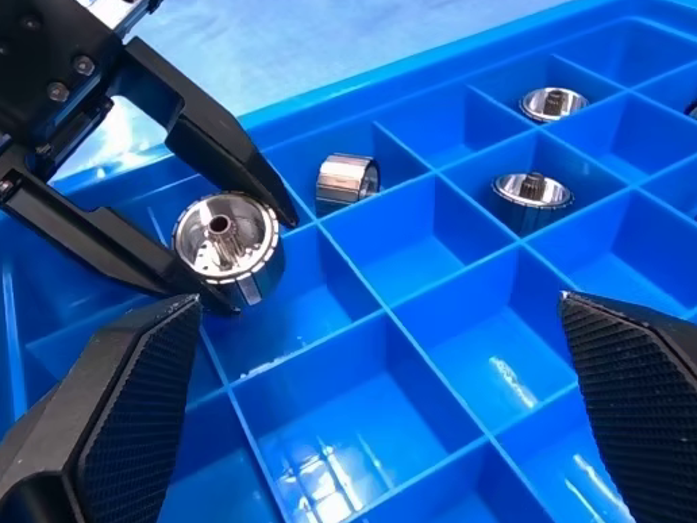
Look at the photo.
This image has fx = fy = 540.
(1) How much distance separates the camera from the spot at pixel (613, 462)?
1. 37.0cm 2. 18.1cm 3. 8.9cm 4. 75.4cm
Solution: 3
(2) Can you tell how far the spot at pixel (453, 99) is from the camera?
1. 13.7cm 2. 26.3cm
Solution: 2
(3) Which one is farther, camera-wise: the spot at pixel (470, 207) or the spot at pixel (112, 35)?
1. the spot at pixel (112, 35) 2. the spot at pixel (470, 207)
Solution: 2
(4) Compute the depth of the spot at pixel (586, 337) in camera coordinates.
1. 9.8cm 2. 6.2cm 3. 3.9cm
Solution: 1
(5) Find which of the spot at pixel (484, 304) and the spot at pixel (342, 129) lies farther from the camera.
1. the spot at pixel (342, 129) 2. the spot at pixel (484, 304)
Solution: 1
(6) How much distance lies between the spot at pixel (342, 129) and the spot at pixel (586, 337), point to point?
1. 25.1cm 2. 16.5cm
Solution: 2
